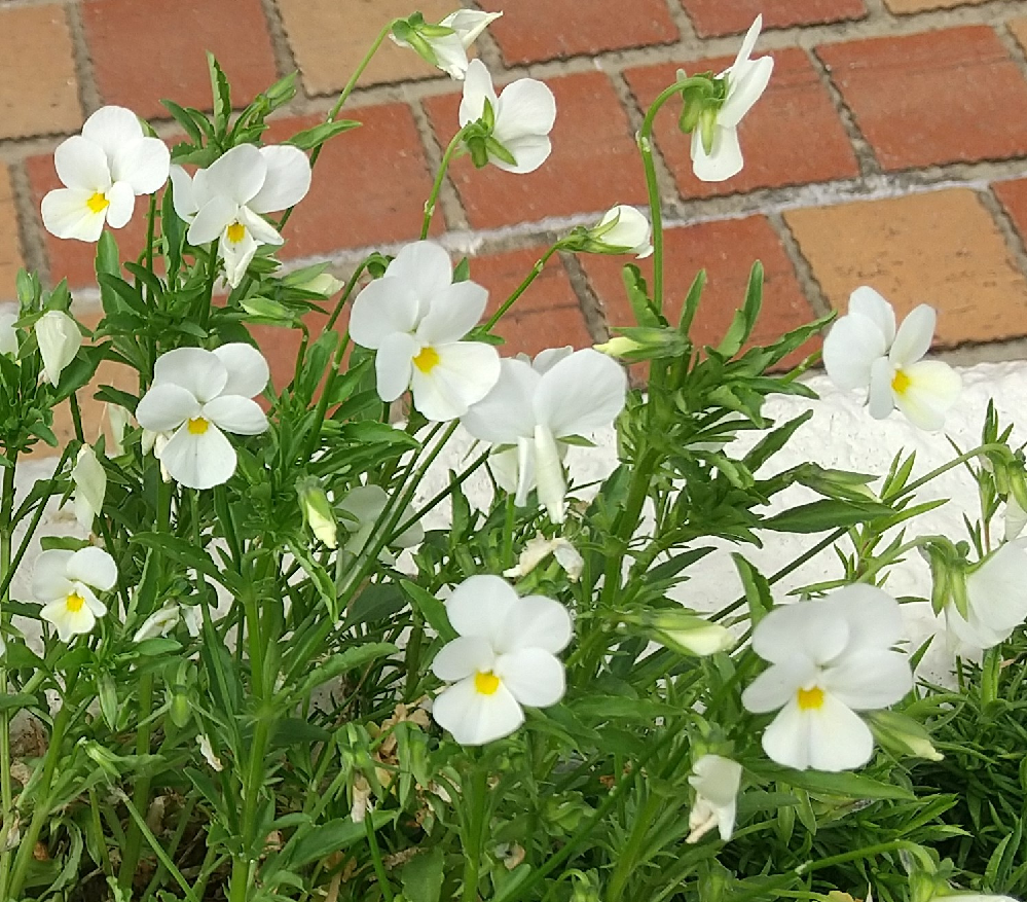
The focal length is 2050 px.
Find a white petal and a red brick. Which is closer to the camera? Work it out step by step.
White petal: at (476, 713), depth ≈ 42.3 cm
Red brick: at (758, 129), depth ≈ 96.6 cm
Compare the depths: 42.3 < 96.6
Answer: white petal
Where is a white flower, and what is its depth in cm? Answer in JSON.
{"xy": [426, 333], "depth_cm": 43.3}
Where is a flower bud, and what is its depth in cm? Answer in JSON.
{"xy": [57, 343], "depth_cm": 47.7}
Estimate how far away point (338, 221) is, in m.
0.916
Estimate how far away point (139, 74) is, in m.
0.972
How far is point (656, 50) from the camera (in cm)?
100.5
